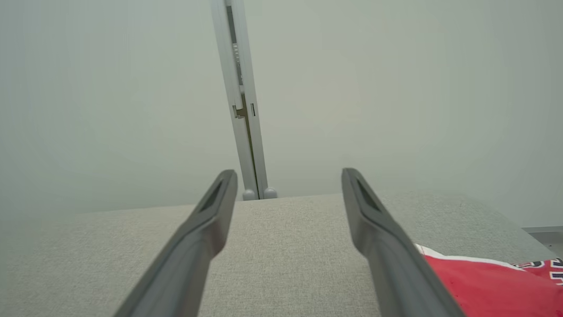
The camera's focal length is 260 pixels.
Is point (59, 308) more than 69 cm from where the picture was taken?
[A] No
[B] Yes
A
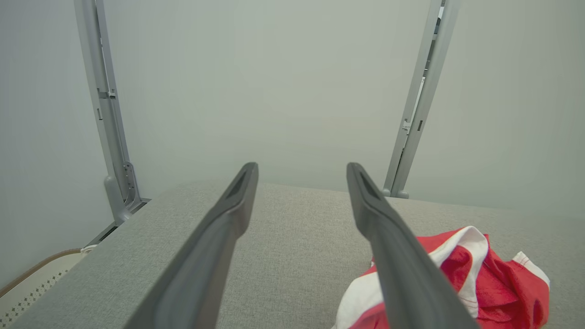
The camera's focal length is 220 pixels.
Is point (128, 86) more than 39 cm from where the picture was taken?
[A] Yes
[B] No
A
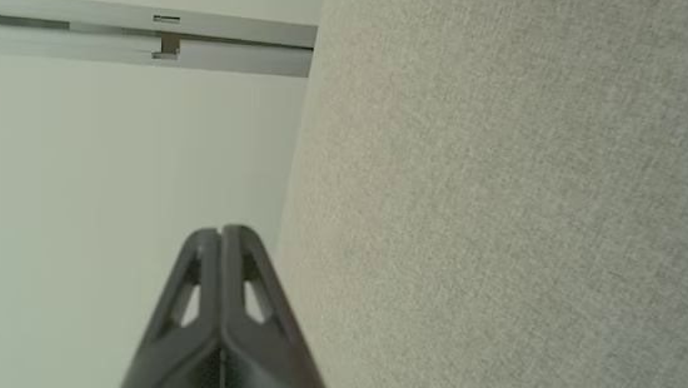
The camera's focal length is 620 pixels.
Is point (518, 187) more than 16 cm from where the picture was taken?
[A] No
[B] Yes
B
